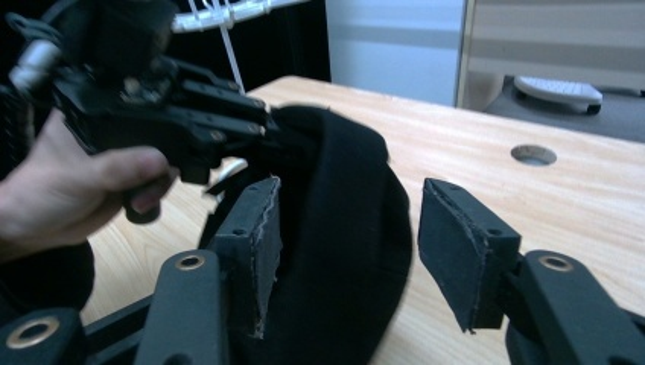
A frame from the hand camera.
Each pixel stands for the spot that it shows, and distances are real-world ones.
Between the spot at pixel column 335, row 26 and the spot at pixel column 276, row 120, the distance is 153.8 centimeters.
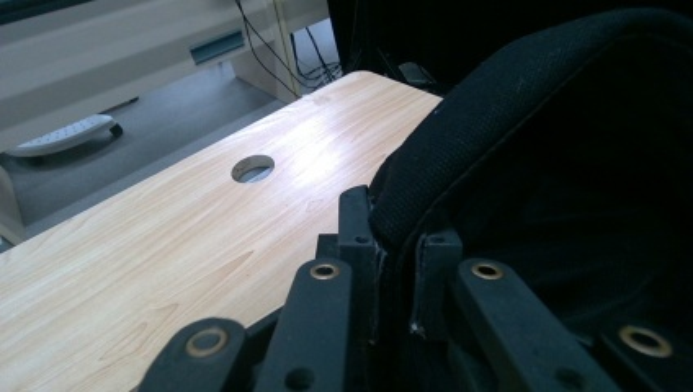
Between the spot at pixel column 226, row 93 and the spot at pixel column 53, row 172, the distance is 74.9 centimeters.
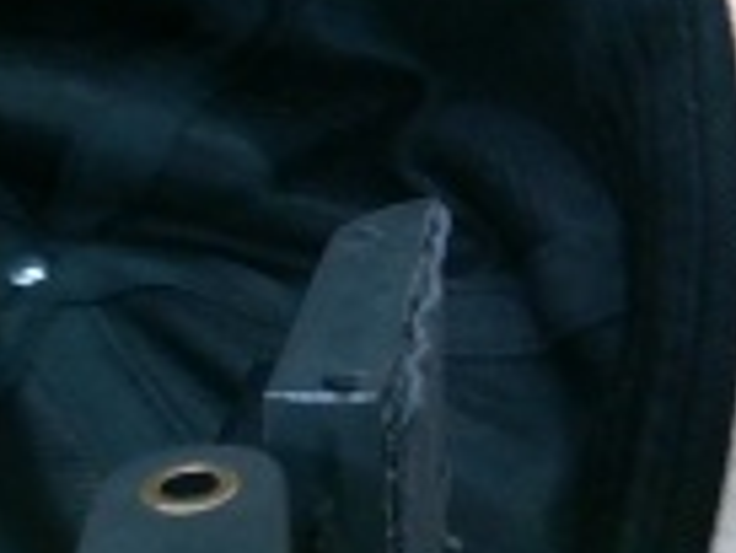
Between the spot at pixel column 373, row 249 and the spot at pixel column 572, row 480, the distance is 7.7 centimeters.
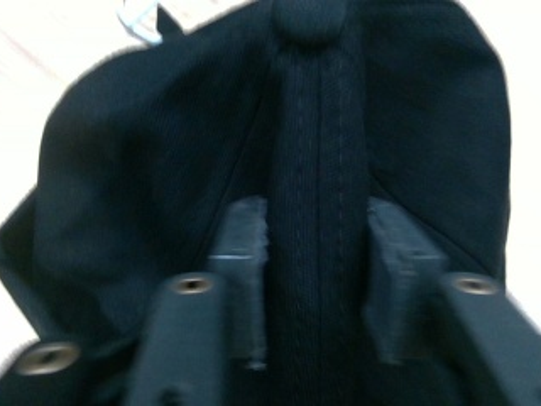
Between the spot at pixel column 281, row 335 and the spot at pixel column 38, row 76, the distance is 23.0 centimeters.
